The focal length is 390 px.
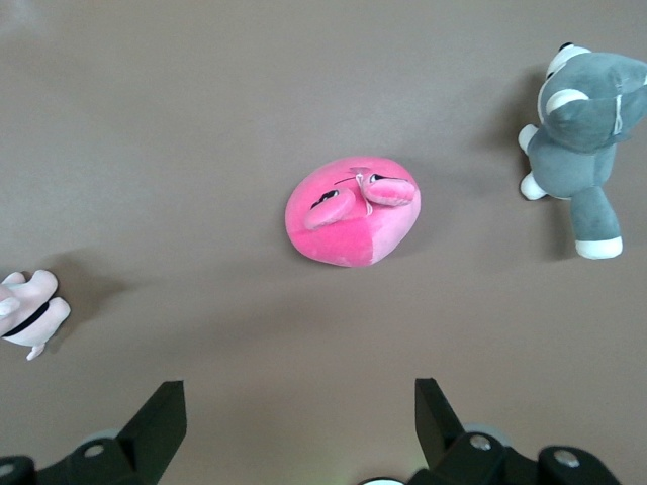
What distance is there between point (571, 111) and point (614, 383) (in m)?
0.474

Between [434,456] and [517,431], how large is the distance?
2.177ft

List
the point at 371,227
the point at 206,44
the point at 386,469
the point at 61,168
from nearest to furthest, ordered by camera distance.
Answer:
1. the point at 371,227
2. the point at 206,44
3. the point at 61,168
4. the point at 386,469

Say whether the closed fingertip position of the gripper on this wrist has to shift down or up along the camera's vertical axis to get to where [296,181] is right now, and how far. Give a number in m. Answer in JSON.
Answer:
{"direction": "up", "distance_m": 0.158}

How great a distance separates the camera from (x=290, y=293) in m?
0.641

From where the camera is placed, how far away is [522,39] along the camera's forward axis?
56.5 cm

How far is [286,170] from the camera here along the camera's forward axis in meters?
0.609

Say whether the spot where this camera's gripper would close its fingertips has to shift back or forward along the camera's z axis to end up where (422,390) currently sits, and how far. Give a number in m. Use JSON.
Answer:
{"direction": "back", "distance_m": 0.021}

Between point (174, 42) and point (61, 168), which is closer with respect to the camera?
point (174, 42)

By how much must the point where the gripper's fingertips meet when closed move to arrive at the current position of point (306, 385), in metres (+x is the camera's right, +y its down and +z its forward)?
(-0.022, 0.181, 0.502)

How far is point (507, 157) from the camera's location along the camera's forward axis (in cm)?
59.2

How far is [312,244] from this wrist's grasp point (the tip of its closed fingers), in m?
0.354

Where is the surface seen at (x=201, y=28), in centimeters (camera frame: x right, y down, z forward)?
(-18.6, -32.2, 57.9)

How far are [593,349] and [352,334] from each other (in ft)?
1.300

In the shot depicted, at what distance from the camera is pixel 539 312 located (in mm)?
629

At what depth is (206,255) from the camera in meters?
0.636

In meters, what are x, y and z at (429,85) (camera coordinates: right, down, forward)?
(0.154, -0.237, 0.580)

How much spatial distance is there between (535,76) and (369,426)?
619mm

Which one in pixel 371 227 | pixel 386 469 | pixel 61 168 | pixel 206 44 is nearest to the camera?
pixel 371 227

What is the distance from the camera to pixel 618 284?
61.6 cm

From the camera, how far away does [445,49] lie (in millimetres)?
571

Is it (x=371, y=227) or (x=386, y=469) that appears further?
(x=386, y=469)

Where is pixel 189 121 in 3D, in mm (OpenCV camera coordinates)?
(-211, -189, 603)

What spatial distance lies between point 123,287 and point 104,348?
11.7 centimetres

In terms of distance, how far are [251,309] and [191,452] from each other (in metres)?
0.293

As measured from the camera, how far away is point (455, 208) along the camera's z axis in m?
0.608

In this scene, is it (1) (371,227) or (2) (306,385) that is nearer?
(1) (371,227)
